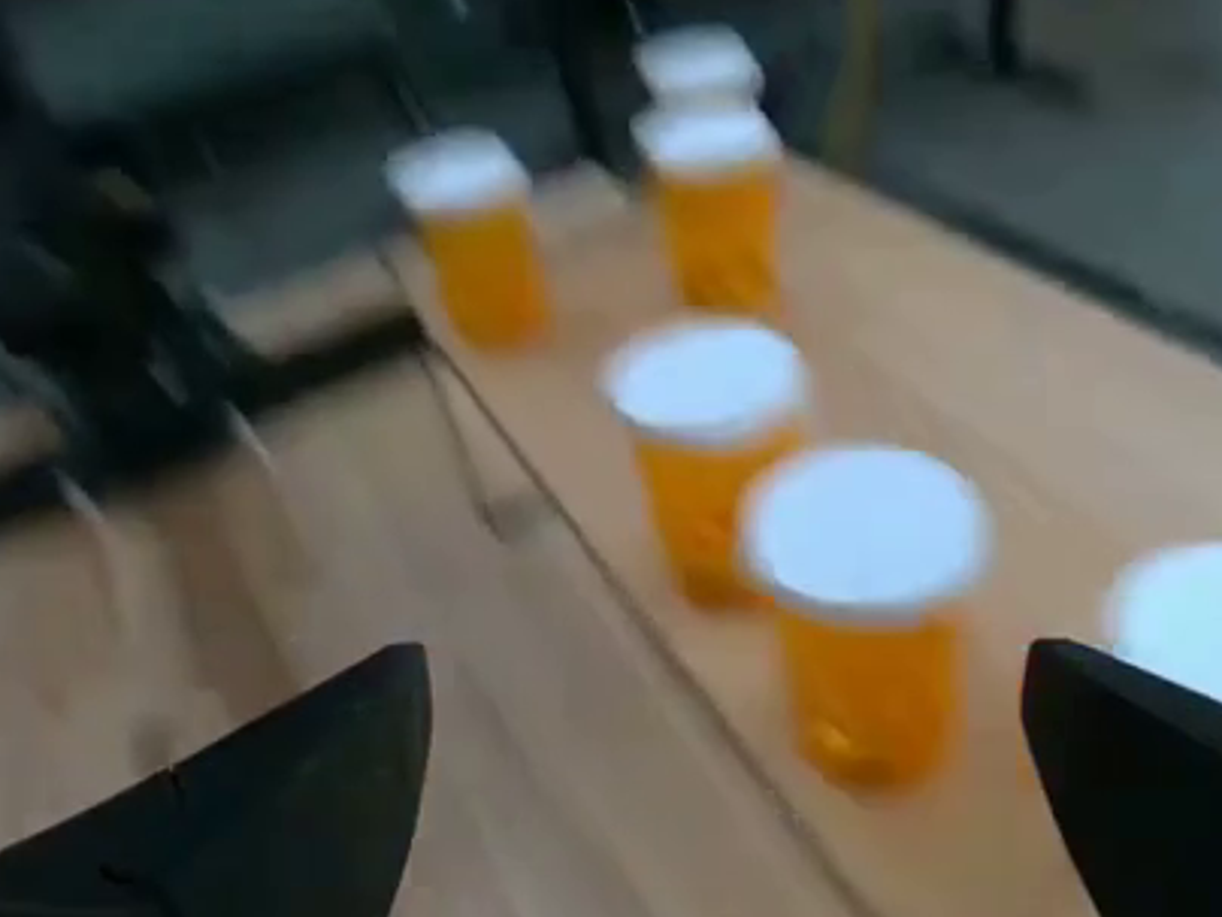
| the round white cap seen at <706, 376> span across (m) | 0.05 |
| lens-to-round white cap seen at <706, 376> distance (m) | 0.23 |
